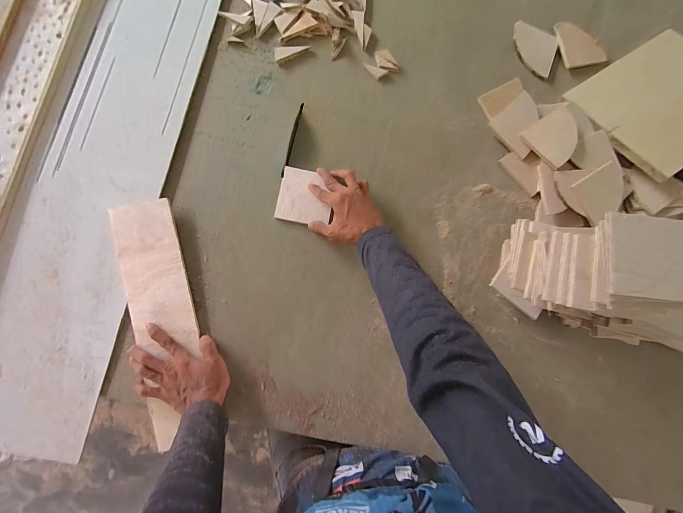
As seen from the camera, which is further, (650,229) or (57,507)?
(57,507)

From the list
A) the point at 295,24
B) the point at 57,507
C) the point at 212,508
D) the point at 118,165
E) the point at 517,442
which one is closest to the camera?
the point at 517,442

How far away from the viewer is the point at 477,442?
0.876 feet

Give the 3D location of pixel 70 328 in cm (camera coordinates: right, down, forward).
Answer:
(-45.4, 12.1, 51.0)

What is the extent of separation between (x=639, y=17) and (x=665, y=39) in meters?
0.08

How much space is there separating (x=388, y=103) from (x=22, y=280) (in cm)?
72.1

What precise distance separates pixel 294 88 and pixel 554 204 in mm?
555

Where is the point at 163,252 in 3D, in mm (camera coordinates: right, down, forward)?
(-306, -7, 525)

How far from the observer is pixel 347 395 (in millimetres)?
545

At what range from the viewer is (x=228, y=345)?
0.54m

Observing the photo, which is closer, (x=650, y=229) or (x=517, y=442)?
(x=517, y=442)

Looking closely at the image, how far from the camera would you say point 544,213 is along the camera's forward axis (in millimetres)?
585

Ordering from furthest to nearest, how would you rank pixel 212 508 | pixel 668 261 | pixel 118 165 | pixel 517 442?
pixel 118 165 → pixel 668 261 → pixel 212 508 → pixel 517 442

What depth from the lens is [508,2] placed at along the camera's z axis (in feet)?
2.15

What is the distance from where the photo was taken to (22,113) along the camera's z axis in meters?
0.53

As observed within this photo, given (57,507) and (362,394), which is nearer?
(362,394)

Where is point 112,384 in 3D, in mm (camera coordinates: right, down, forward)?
(-387, 216, 515)

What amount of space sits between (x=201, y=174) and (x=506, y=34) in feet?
2.29

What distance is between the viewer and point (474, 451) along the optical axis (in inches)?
10.54

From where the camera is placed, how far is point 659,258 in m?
0.37

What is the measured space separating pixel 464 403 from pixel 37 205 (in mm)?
709

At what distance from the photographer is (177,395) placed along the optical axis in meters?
0.48

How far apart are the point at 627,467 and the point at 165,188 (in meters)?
1.00
